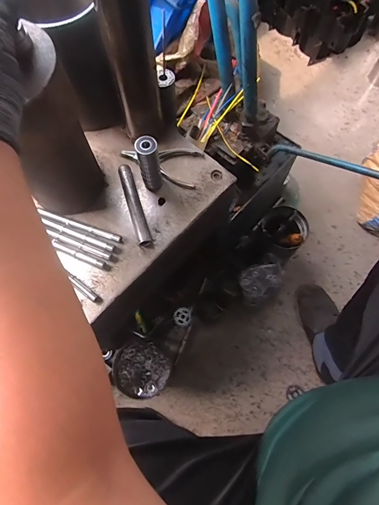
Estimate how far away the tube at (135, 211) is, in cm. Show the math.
Edge pixels: (121, 165), (146, 246)
True span ≈ 13.5 cm
Span in pixels = √((146 - 121)² + (246 - 165)²) = 85 px
Focal length ≈ 320 px
Distance from the camera = focal length · true span / span in pixels = 320 · 13.5 / 85 = 50.8 cm
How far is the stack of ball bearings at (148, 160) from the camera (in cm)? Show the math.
Edge pixels: (143, 135), (155, 192)
True span ≈ 8.9 cm
Span in pixels = √((155 - 143)² + (192 - 135)²) = 58 px
Distance from the camera = focal length · true span / span in pixels = 320 · 8.9 / 58 = 49.1 cm
